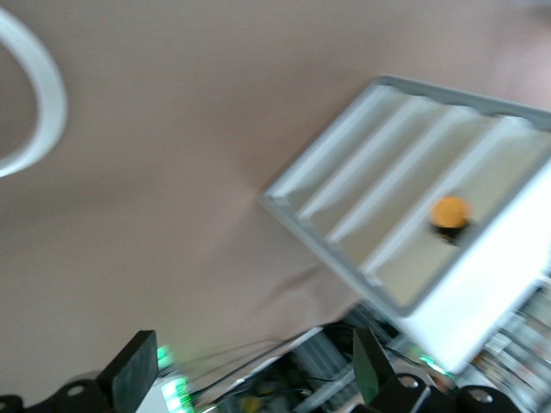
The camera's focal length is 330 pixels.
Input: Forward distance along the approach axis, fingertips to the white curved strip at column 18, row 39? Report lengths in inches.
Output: 5.6 in
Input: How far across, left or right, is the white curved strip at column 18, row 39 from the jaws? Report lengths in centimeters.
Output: 21.5 cm left
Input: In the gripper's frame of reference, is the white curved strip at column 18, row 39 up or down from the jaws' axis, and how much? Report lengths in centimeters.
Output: 19.9 cm up
